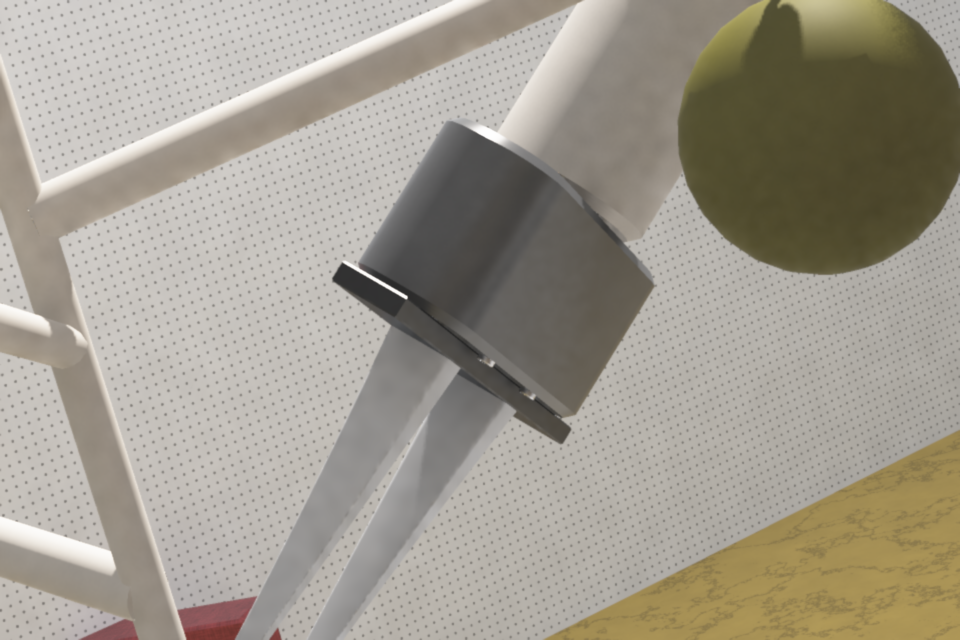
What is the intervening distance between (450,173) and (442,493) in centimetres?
10.3

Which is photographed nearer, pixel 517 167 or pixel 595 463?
pixel 517 167

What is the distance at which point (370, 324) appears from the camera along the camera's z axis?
3.145 m

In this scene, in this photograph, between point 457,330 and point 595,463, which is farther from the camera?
point 595,463

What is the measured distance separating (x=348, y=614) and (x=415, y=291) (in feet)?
0.360

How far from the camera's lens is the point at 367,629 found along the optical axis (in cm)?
314.8

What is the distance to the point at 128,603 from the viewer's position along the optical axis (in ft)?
1.683

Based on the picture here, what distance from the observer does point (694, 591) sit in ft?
10.871

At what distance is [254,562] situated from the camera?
3.060 m

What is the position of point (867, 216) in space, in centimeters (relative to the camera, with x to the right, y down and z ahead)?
(8.4, -2.2, 54.0)

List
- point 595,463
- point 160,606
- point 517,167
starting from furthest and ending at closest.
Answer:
point 595,463, point 517,167, point 160,606

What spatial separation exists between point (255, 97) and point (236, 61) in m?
2.551

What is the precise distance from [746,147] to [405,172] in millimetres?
2640

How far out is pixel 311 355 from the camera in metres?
3.099

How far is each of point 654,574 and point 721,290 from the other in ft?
1.323

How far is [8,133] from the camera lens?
49.4cm

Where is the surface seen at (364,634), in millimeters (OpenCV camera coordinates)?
(-146, 397, 3146)

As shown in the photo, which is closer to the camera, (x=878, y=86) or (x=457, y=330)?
(x=878, y=86)

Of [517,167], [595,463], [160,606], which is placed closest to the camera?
[160,606]

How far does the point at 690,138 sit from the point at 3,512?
241.7 cm

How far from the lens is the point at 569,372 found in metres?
0.698

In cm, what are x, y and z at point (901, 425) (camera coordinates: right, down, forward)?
(61.5, 15.4, 363.4)

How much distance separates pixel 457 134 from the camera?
2.103 feet
